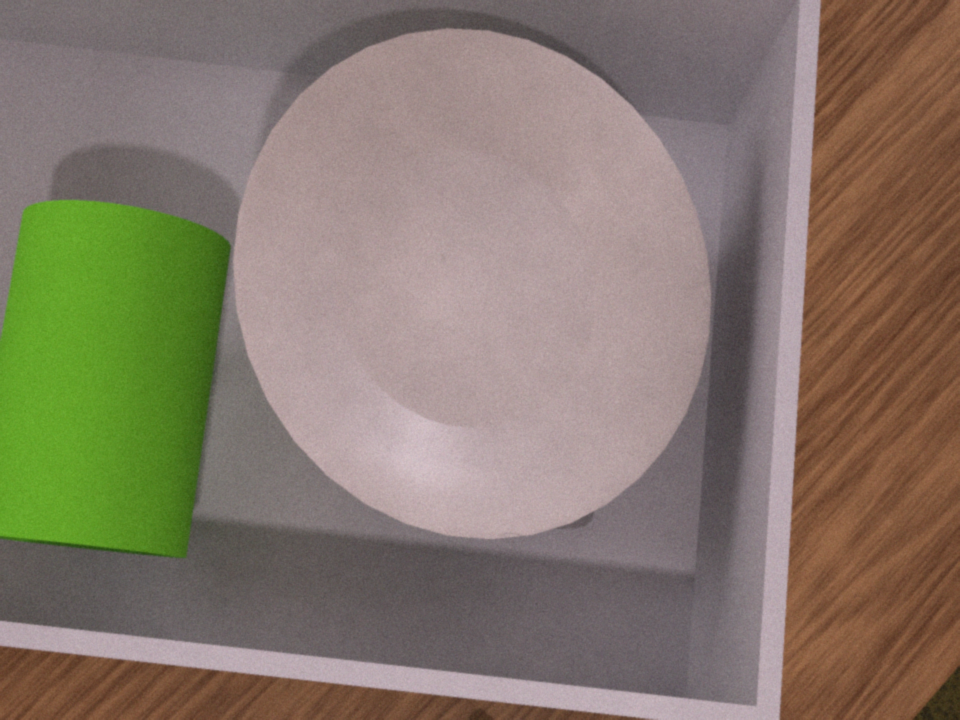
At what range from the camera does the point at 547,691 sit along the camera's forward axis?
419 mm

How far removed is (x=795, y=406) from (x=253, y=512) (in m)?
0.225

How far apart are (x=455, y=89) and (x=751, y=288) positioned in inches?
5.29

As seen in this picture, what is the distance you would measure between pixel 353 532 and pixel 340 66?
0.198 m

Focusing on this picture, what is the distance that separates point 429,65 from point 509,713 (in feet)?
0.835

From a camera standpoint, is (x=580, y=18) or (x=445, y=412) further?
(x=580, y=18)

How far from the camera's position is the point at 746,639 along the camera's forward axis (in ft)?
1.458

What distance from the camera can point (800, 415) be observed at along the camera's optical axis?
56.5cm

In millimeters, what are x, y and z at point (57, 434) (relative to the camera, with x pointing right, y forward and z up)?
(-138, 438, -24)

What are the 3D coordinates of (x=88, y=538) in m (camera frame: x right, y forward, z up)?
(-0.126, 0.435, -0.058)

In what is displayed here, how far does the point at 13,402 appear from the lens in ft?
1.463

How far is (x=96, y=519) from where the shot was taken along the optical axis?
17.17 inches

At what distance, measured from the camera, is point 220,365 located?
557 millimetres

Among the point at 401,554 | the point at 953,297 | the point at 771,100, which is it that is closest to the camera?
the point at 771,100

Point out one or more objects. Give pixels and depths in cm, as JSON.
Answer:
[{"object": "plate", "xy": [472, 283], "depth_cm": 46.3}]

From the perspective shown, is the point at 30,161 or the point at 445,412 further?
the point at 30,161

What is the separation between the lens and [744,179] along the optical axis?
538 mm

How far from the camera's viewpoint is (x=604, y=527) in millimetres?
549
